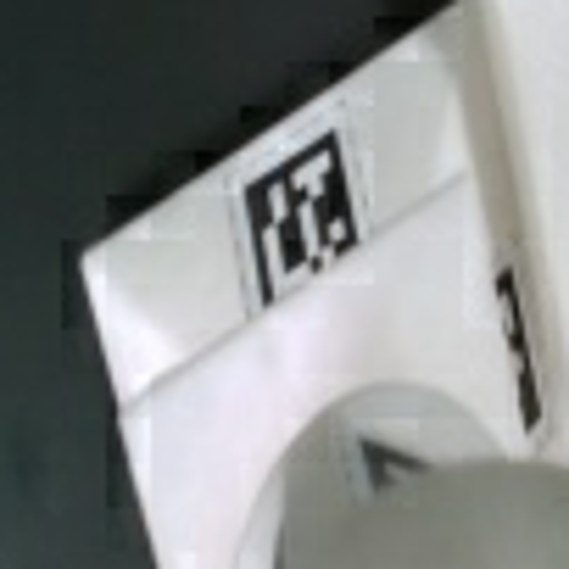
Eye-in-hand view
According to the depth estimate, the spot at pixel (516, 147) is 167 millimeters from the camera.
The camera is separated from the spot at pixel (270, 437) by 178 millimeters.
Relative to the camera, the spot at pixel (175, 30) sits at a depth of 193 millimeters.
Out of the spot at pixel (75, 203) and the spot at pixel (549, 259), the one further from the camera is the spot at pixel (75, 203).
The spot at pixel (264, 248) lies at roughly 183 millimeters from the camera.
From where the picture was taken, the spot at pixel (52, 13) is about 195 millimeters away.
